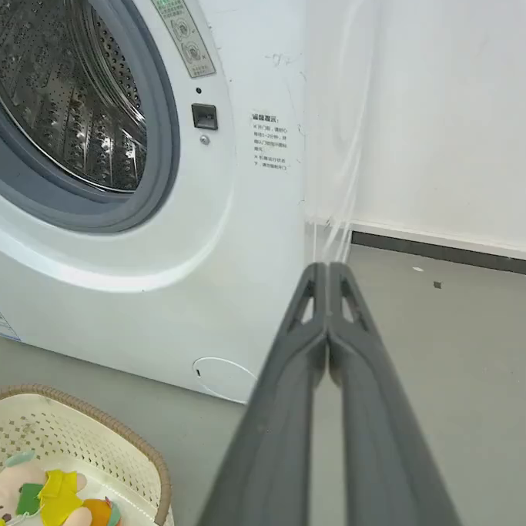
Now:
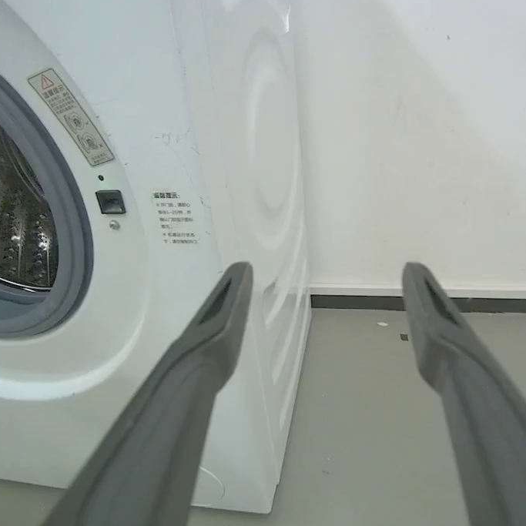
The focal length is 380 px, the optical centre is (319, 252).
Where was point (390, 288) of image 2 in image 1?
[431, 236]
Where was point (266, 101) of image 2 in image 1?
[356, 25]
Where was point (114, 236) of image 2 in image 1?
[203, 150]
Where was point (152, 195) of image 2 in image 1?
[251, 116]
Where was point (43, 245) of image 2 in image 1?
[106, 146]
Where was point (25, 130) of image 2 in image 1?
[129, 31]
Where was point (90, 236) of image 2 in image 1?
[178, 148]
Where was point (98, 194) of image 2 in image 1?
[194, 107]
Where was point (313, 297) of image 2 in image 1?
[354, 233]
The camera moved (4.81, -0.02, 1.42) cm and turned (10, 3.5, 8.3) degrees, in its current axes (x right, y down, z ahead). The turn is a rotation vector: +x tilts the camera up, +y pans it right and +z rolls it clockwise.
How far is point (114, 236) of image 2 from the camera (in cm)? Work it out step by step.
Match in image 1: (203, 150)
Lens distortion: small
Without the rotation = (203, 150) rotated by (-10, -3.5, -8.3) degrees = (172, 236)
Parallax in x = 172 - 114 = 58 px
Pixels from centre = 172 - 319 = -147 px
Depth = (focal length * move right - pixels from centre * move ahead) / parallax = (380 * 4.81 - (-147) * 1.42) / 58 = (1827.8 - (-208.74)) / 58 = 2036.54 / 58 = 35.1 cm
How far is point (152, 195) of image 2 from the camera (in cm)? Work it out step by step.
Match in image 1: (251, 116)
Lens distortion: small
Without the rotation = (251, 116) rotated by (-10, -3.5, -8.3) degrees = (216, 198)
Parallax in x = 216 - 152 = 64 px
Pixels from centre = 216 - 319 = -103 px
Depth = (focal length * move right - pixels from centre * move ahead) / parallax = (380 * 4.81 - (-103) * 1.42) / 64 = (1827.8 - (-146.26)) / 64 = 1974.06 / 64 = 30.8 cm
